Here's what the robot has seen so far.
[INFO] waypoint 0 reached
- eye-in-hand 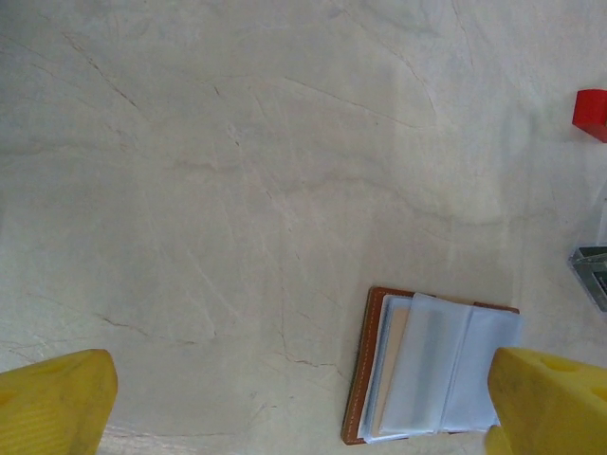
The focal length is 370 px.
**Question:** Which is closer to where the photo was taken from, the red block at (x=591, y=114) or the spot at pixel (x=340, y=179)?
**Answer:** The spot at pixel (x=340, y=179)

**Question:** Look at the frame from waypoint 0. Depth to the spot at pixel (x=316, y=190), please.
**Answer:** Approximately 22 centimeters

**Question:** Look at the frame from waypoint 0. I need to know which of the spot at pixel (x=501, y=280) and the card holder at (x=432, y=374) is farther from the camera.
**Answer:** The spot at pixel (x=501, y=280)

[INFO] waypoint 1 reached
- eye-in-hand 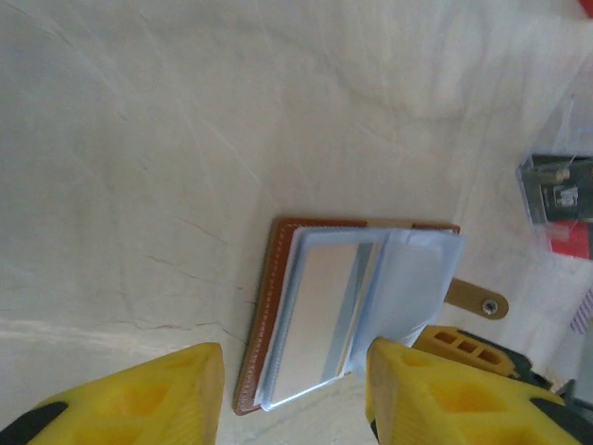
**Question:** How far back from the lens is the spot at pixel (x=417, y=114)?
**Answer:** Approximately 20 centimeters

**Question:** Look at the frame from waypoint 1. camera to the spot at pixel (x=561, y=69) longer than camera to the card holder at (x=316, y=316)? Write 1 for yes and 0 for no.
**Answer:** 1

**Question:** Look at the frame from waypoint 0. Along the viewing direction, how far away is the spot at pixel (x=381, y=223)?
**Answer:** Approximately 24 centimeters

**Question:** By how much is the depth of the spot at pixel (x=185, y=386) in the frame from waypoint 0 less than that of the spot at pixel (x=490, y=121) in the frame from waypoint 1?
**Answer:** 6 centimeters

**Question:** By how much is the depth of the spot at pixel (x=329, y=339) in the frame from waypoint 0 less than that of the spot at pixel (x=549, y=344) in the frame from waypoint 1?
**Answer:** 38 centimeters

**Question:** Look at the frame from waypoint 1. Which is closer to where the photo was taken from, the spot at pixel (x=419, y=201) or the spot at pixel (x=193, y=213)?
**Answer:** The spot at pixel (x=193, y=213)

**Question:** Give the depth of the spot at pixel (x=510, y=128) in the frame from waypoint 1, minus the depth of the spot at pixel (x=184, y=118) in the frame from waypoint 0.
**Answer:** 9 centimeters

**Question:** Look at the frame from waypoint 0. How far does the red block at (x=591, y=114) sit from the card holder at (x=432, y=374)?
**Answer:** Approximately 28 centimeters

